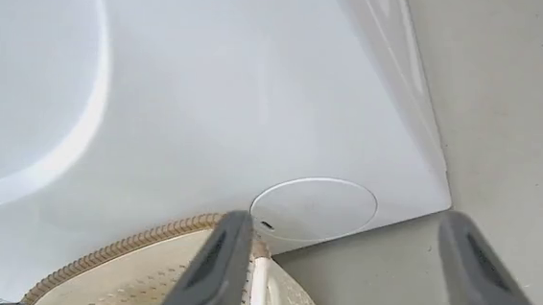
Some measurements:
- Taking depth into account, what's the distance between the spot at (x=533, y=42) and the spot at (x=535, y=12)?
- about 4.5 cm
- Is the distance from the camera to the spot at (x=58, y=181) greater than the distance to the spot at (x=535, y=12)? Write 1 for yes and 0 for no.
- 0
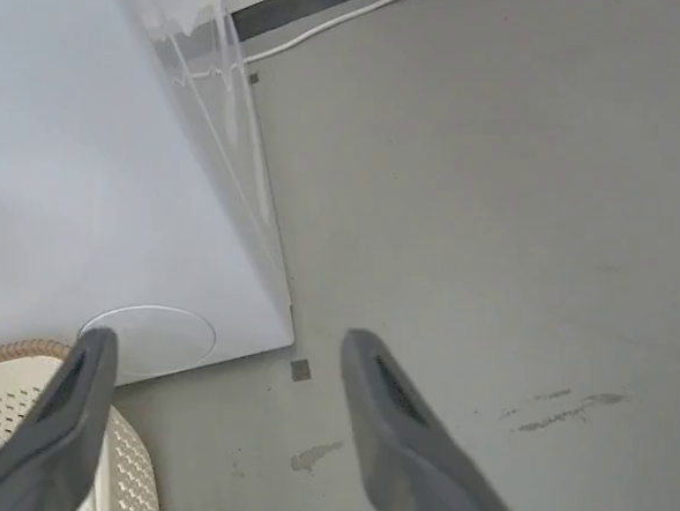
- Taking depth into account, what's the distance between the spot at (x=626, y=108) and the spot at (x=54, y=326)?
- about 56.5 cm
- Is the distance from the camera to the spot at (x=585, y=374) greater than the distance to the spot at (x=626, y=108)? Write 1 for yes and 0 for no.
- 0
